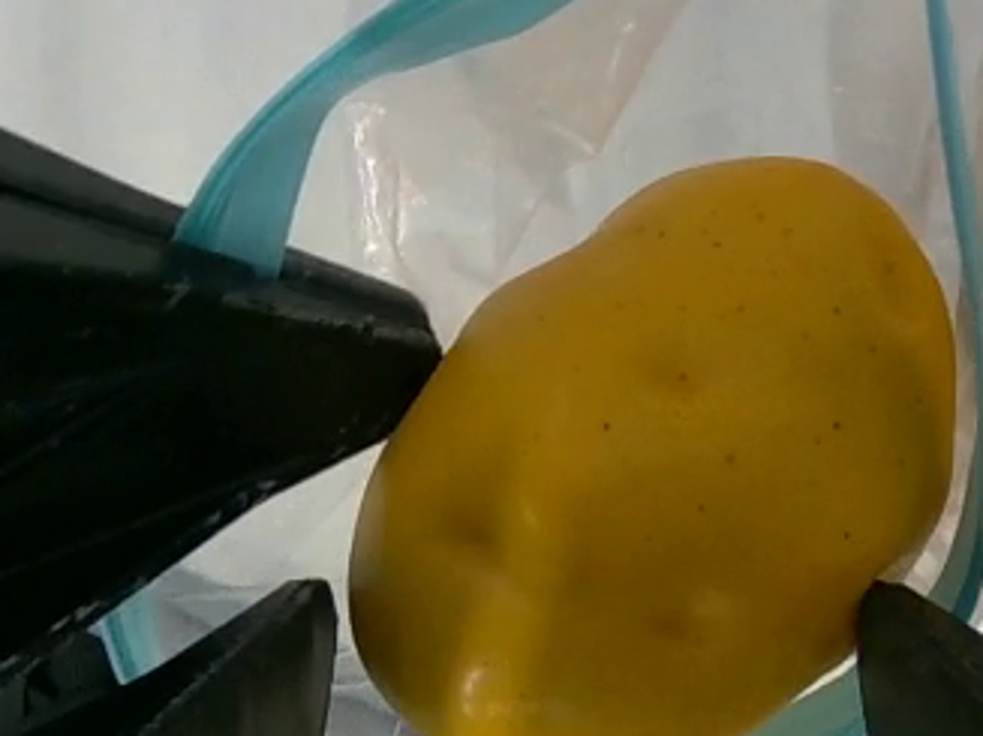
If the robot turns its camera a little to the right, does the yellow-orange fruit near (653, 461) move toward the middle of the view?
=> yes
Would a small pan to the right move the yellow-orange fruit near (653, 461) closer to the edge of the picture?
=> no
